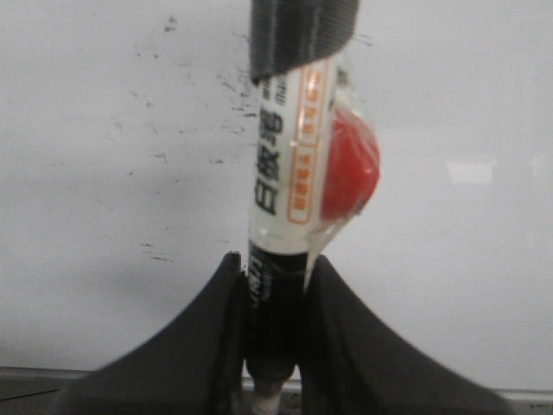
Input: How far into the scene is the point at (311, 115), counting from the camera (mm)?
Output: 84mm.
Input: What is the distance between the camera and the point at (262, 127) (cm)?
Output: 8.8cm.
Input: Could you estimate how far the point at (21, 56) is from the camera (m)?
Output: 0.185m.
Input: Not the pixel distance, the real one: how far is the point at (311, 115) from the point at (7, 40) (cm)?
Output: 16.3cm.
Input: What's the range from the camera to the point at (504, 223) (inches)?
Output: 8.8in.
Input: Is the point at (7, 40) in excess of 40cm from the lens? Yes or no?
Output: No.
